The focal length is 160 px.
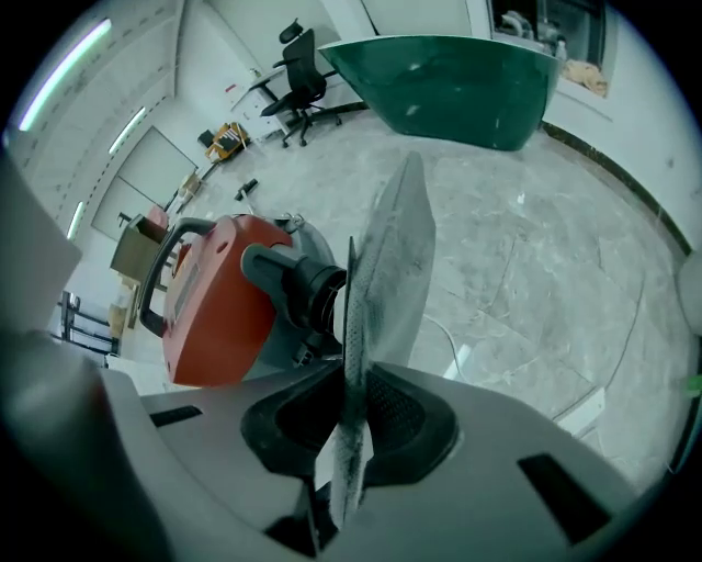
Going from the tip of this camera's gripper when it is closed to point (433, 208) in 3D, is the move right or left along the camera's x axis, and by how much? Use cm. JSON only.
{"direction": "right", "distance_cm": 31.2}

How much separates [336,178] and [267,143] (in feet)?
7.283

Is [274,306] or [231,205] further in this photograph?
[231,205]

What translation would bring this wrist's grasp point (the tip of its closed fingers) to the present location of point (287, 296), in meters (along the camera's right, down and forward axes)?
(-0.045, -0.041, 0.024)

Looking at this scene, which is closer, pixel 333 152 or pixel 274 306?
pixel 274 306

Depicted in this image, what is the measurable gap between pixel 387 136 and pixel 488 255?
0.961 metres

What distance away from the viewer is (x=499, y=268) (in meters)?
0.402

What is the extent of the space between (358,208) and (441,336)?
1.912 ft

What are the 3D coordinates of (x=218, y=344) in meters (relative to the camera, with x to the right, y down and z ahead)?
(-0.107, 0.050, 0.108)

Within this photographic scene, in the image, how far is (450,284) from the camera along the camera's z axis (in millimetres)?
444

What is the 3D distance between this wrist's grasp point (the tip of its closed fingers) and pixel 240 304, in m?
0.088

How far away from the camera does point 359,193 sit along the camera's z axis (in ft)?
2.346

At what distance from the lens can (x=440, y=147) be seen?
26.07 inches

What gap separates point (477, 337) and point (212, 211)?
8.505ft

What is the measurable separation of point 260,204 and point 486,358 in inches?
57.11

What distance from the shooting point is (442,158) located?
0.630m

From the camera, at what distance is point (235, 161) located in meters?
2.346

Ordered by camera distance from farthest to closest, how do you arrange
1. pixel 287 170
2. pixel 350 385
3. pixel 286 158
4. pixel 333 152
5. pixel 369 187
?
pixel 286 158, pixel 287 170, pixel 333 152, pixel 369 187, pixel 350 385

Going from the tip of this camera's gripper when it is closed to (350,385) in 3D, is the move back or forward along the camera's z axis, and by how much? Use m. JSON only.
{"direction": "back", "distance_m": 0.019}

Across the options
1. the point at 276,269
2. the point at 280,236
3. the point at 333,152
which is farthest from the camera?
the point at 333,152

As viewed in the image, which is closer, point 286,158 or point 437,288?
point 437,288

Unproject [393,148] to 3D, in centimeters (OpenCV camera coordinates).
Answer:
(23.2, -75.2, 77.5)

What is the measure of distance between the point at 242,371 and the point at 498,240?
684mm

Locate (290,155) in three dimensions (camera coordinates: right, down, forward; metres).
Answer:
(-0.569, -1.167, 1.259)

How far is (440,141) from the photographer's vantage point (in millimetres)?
681

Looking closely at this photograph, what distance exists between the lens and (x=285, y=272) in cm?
13.0

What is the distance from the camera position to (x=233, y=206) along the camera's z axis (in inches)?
50.76
